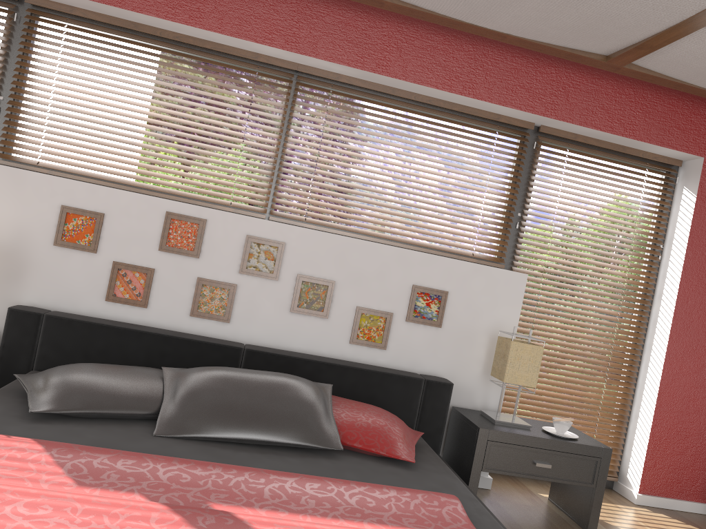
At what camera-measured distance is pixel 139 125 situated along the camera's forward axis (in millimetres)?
3277

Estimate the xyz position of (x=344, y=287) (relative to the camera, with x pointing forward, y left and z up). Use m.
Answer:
(3.20, 0.05, -0.12)

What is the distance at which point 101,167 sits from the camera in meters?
3.31

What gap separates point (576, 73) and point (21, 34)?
3031mm

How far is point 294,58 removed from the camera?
333cm

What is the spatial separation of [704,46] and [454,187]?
1422mm

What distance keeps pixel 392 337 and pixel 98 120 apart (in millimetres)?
1944

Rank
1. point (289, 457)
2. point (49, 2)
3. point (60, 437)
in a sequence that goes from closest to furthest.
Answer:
1. point (60, 437)
2. point (289, 457)
3. point (49, 2)

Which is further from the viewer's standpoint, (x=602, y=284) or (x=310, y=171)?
(x=602, y=284)

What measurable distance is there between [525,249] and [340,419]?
1.71m

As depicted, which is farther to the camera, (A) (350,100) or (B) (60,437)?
(A) (350,100)

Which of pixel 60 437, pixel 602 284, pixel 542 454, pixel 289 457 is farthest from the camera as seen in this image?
pixel 602 284

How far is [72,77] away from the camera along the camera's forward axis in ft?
10.5

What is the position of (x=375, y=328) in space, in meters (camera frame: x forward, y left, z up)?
(3.24, -0.12, -0.34)

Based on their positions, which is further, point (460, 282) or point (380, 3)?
point (460, 282)

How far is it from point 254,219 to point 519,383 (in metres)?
1.57

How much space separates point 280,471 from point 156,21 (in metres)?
2.39

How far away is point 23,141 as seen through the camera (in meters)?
3.17

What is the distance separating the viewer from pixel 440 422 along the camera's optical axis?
3.11 meters

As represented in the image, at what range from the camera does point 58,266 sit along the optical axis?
297cm

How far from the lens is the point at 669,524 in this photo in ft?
11.0

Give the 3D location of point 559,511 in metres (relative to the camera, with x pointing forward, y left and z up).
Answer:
(3.22, -1.09, -1.30)

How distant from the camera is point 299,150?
3484mm
